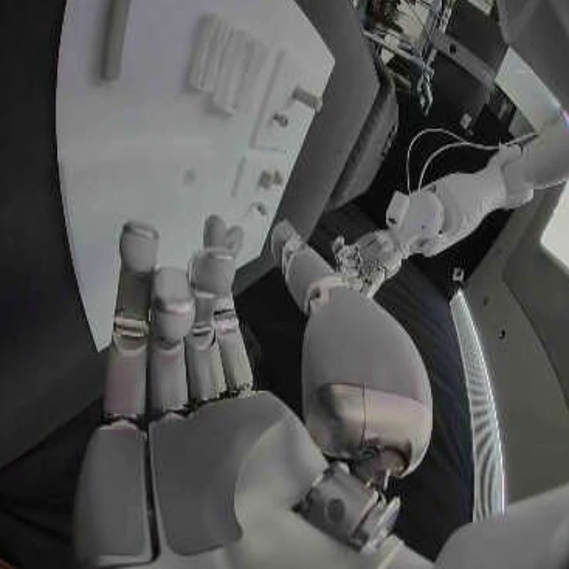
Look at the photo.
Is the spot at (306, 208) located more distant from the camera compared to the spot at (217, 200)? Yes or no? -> Yes.
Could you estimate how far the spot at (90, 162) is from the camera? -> 10.5 centimetres.
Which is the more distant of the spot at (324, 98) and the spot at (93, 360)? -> The spot at (324, 98).
